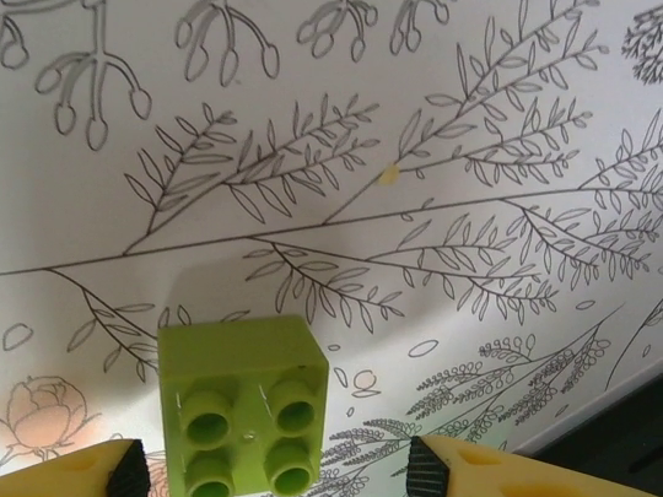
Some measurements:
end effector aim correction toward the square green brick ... Left: 0.7 centimetres, up: 1.1 centimetres
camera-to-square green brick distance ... 8.9 centimetres
